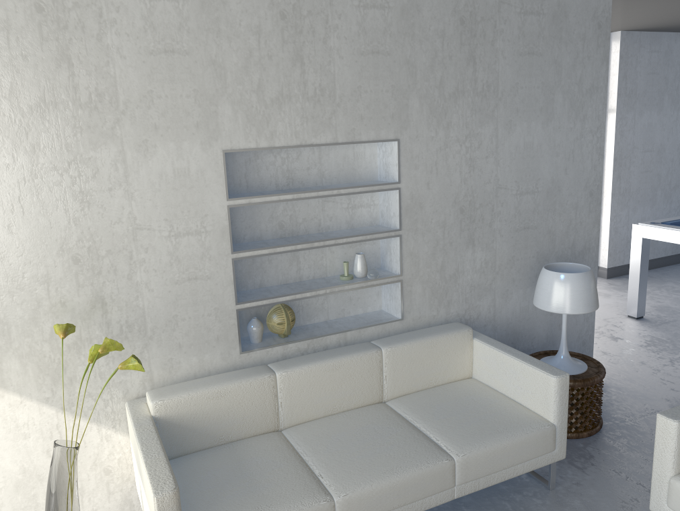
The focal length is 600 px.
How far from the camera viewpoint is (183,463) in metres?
2.56

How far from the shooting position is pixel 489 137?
3.34 meters

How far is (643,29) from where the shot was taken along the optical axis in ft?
19.0

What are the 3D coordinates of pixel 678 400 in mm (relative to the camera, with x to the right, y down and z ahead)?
(2089, 897, 3688)

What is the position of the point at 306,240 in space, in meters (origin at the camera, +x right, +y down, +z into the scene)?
(-0.17, -0.08, 3.03)

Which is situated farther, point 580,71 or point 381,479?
point 580,71

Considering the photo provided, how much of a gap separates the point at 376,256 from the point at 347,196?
1.32ft

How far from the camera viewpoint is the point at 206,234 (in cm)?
274

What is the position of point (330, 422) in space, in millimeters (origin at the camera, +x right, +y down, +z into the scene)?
(-45, 797, 2849)

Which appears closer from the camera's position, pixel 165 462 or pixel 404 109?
pixel 165 462

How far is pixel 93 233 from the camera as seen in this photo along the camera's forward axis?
2528 mm

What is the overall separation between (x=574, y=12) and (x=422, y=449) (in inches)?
102

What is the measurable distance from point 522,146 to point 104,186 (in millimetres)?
2284

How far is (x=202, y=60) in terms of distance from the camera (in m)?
2.59

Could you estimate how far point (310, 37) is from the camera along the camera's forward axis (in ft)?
9.14

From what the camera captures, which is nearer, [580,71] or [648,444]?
[648,444]

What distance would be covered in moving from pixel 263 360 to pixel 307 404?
319 millimetres

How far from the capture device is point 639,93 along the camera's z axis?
609 cm

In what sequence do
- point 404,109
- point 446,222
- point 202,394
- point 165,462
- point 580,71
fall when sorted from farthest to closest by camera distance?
point 580,71, point 446,222, point 404,109, point 202,394, point 165,462

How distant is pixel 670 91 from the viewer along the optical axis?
20.6 feet

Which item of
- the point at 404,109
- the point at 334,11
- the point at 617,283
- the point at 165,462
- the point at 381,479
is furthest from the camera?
the point at 617,283

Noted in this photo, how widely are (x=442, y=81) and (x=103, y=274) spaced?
193cm

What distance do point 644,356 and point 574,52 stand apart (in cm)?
227
